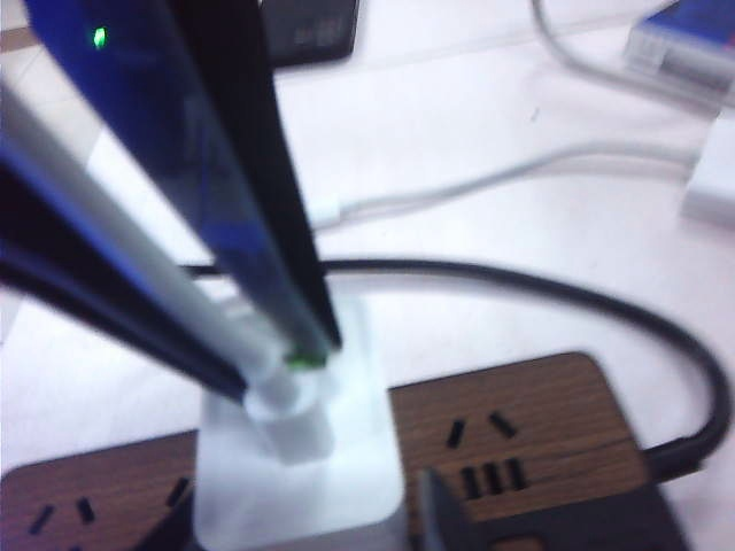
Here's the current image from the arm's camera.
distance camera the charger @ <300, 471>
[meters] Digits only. 0.083
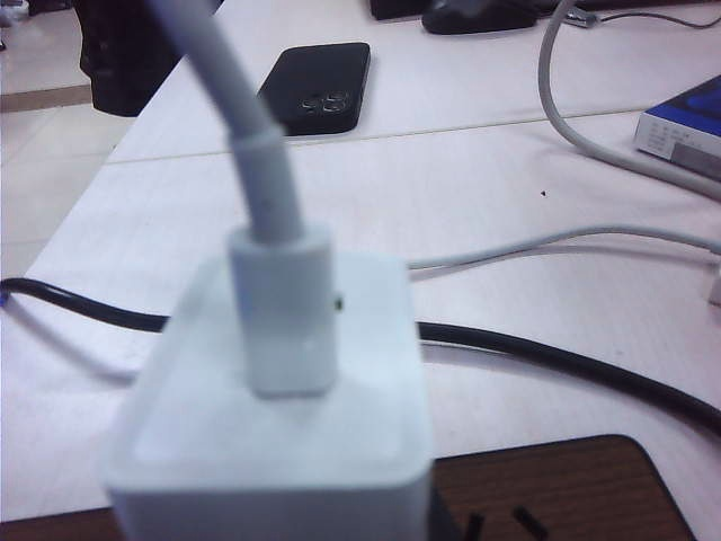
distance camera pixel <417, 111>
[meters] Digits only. 0.388
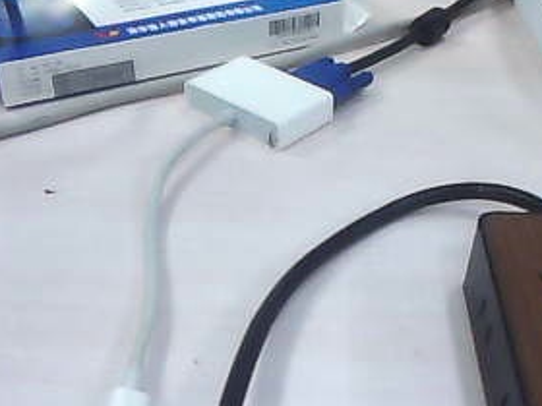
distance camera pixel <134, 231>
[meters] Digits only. 0.352
